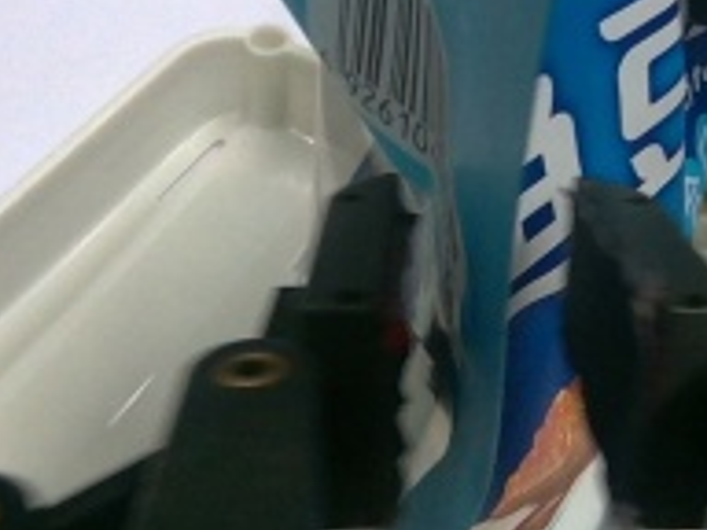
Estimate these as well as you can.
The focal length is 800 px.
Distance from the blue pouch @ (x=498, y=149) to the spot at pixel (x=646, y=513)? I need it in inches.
Around 1.6in, point to point.
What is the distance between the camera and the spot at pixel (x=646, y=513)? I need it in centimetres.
I'd estimate 8.2cm.
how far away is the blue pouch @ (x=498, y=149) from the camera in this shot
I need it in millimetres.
Approximately 80mm.
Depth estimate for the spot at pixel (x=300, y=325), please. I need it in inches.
Looks like 3.2in.
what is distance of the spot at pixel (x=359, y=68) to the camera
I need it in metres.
Its depth is about 0.127m.
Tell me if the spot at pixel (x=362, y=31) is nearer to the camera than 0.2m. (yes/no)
Yes.
